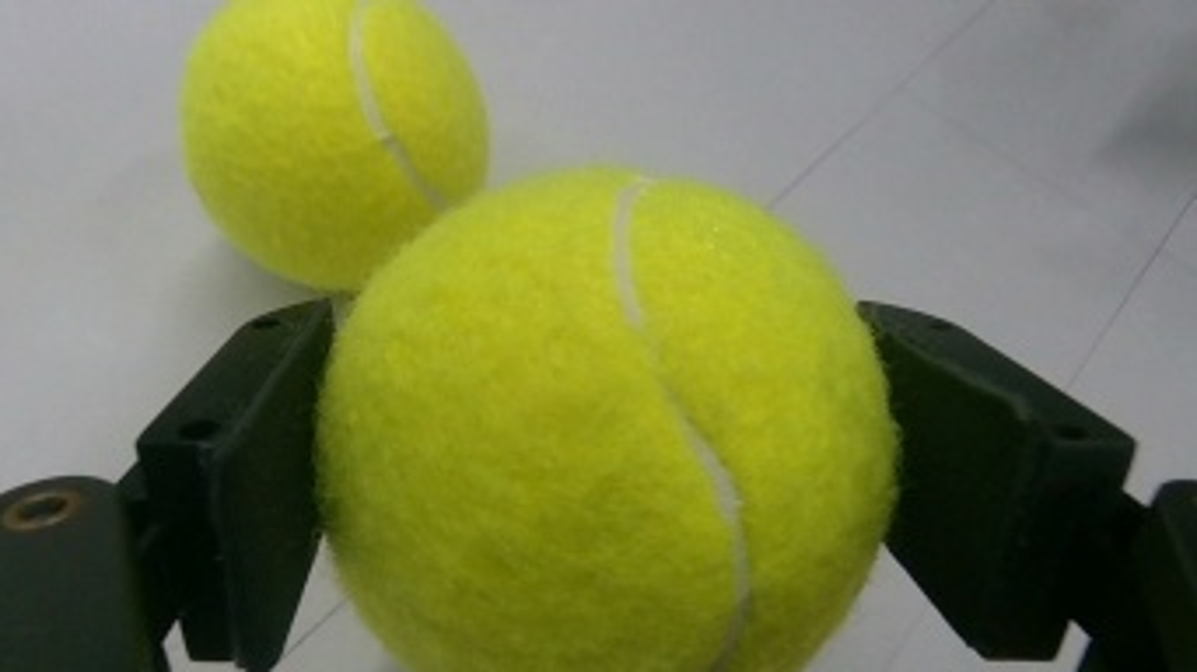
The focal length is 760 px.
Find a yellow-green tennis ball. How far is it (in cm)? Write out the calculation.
Position in the image: (334, 113)
Edges: (183, 145), (484, 145)
Size in the image = 484 - 183 = 301 px
Real size: about 6.1 cm
Depth = focal length * real size / size in the image = 760 * 6.1 / 301 = 15.4 cm
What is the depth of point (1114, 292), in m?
0.219
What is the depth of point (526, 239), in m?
0.081
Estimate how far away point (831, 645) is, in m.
0.161
